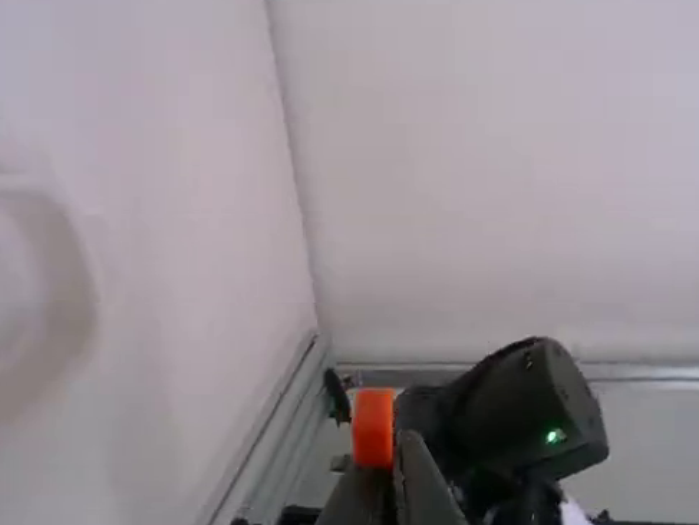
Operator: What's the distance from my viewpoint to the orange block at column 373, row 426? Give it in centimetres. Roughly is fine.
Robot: 8
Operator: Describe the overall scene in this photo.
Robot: Plain pale surfaces fill most of the view, with metal rails meeting near a corner. Toward the bottom, dark gripper fingers are next to a small orange block, and a black device with a lit green light sits to the right.
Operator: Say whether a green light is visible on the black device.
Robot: Yes, a green light is glowing on the black device.
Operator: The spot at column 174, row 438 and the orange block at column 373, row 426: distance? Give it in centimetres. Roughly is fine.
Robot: 54
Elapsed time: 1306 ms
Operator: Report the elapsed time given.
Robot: 1306 ms
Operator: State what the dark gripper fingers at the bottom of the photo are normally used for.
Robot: Grasping and holding objects
